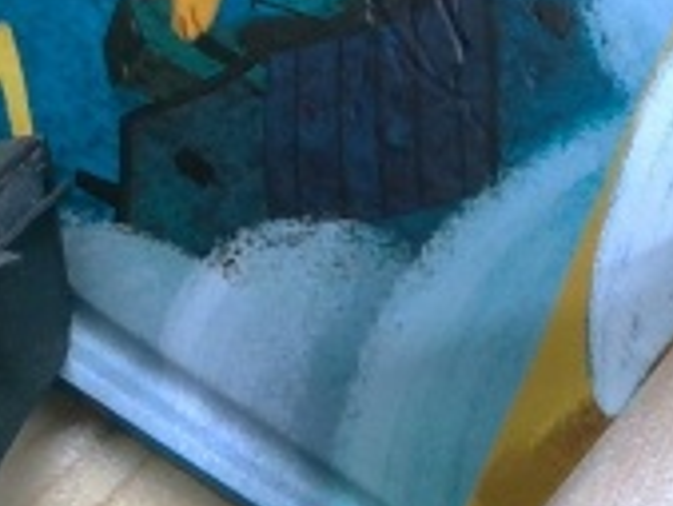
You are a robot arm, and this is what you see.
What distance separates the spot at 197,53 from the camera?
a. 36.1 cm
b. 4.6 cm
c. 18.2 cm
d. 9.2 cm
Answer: d
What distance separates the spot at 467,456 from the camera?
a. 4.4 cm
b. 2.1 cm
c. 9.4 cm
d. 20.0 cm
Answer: c
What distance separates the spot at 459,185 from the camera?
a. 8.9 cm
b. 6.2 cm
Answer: a
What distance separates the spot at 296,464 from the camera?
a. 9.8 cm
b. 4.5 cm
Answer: a
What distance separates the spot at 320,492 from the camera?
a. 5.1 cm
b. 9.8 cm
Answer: b
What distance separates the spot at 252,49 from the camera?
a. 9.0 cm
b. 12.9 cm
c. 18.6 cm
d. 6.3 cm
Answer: a
